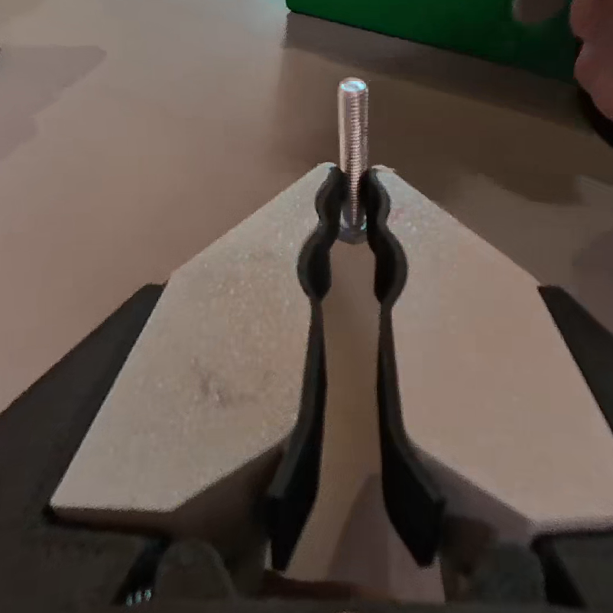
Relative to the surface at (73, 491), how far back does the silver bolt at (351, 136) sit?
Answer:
Estimated 5.2 centimetres.
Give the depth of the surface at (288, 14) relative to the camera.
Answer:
I'd estimate 36.8 centimetres.
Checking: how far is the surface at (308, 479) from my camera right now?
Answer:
The camera is 8.3 centimetres from the surface at (308, 479).
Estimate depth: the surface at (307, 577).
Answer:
It's about 18.3 centimetres away.
